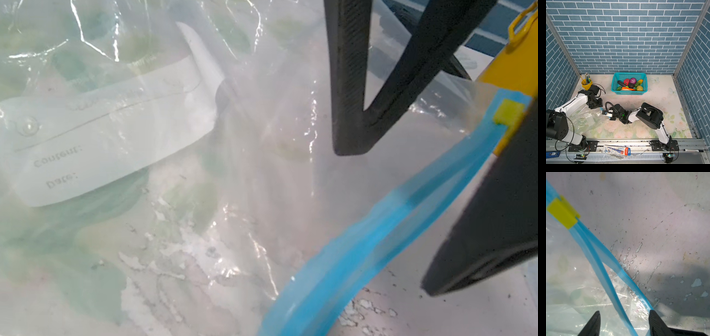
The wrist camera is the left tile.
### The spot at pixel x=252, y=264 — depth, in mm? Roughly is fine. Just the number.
174

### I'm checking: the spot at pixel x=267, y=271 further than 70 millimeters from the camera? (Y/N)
Y

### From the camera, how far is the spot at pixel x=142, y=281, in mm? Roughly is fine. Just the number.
148

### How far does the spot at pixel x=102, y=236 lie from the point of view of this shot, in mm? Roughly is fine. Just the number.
154

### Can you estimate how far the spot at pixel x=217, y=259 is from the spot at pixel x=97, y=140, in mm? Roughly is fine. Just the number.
82

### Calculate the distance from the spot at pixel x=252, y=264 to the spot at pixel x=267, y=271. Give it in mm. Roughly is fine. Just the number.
8

